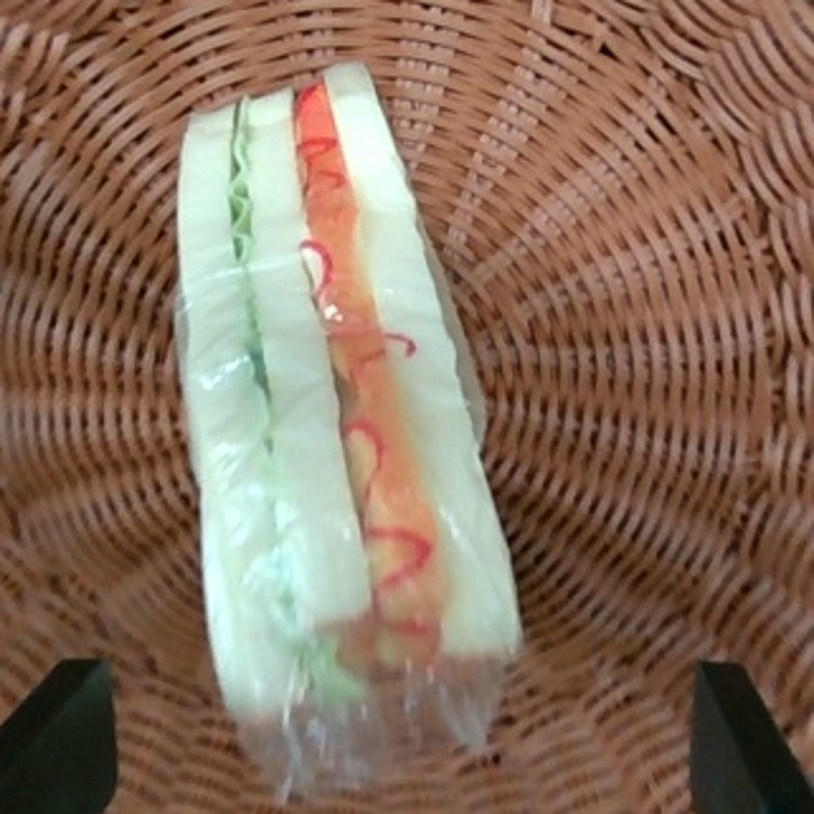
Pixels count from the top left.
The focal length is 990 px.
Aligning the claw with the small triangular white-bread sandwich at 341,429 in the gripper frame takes 0.01 m left and 0.04 m up.
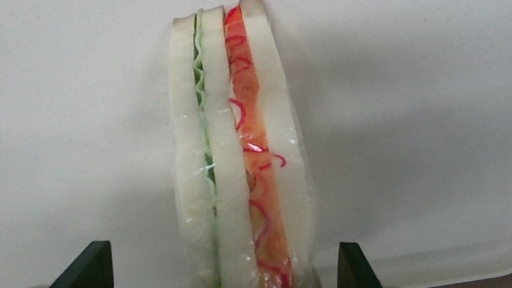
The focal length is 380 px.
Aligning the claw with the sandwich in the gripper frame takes 0.01 m right and 0.04 m up.
